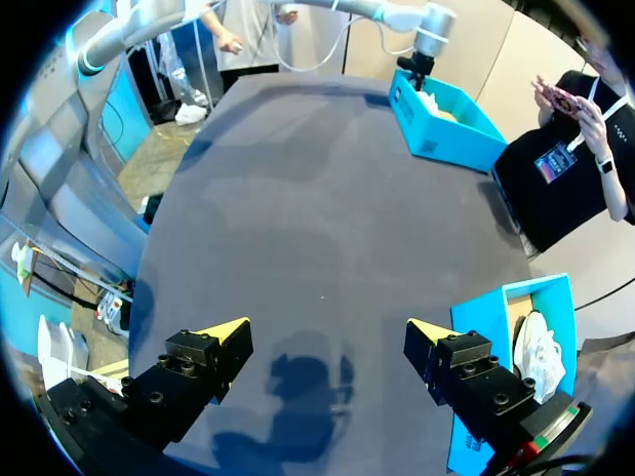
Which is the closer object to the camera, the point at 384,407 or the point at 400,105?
the point at 384,407

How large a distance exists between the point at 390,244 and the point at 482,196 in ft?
1.202

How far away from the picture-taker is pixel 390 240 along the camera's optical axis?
0.400 meters

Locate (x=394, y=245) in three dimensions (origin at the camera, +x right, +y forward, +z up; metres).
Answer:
(0.147, 0.396, -0.014)

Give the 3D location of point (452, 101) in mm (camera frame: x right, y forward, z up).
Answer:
(549, 630, 577)

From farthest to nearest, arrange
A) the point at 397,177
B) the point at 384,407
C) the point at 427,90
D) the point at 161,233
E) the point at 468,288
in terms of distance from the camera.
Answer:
the point at 427,90 → the point at 397,177 → the point at 161,233 → the point at 468,288 → the point at 384,407

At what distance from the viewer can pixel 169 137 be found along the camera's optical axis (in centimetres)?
174.1

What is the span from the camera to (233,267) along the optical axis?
36.5 centimetres

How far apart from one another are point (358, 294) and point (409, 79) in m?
0.766

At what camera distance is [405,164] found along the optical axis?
503 millimetres

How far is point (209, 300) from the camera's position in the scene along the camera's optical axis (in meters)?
0.335

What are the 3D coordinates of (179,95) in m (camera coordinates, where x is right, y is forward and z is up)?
(-1.647, 1.728, 1.667)

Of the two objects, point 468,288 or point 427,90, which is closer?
point 468,288

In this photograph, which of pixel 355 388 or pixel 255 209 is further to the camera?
pixel 255 209

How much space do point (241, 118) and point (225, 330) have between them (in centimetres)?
67.7

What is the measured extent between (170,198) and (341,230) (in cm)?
41.3

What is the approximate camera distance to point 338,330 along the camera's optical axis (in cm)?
32.2

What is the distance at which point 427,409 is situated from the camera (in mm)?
250

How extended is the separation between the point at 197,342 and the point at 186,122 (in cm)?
255.1

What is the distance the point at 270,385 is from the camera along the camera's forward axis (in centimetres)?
27.6

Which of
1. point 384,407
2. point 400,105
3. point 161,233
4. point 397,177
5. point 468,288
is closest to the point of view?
point 384,407

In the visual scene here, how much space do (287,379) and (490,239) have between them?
544mm

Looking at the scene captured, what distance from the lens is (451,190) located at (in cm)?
47.5
